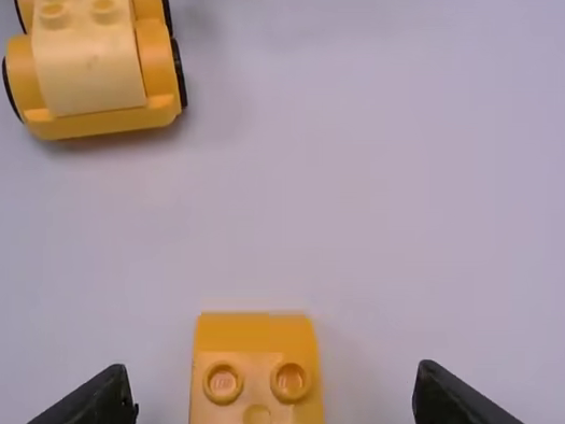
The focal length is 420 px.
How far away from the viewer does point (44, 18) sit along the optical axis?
0.136 meters

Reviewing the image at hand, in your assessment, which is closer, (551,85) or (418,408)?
(418,408)

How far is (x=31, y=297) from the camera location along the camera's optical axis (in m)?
0.127

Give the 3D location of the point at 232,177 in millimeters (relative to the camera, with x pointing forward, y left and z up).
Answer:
(160, 19, 13)

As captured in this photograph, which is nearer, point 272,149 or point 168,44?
point 168,44

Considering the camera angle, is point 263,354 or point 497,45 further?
point 497,45

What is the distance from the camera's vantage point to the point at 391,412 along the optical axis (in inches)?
4.63

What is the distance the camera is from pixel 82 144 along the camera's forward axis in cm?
16.3

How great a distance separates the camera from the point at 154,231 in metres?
0.144

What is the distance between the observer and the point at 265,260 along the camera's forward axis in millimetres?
141

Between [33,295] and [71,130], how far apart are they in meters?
0.058

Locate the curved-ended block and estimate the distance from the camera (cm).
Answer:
(256,401), 9.4 cm

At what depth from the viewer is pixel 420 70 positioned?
0.207 meters

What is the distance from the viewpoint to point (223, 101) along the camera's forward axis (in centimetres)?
18.3

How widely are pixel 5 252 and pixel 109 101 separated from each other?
0.198 feet

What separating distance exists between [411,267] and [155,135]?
0.360ft

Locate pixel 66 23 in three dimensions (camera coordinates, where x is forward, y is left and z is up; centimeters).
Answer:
(13.9, 7.1, 6.2)

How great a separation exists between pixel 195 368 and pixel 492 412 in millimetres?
63
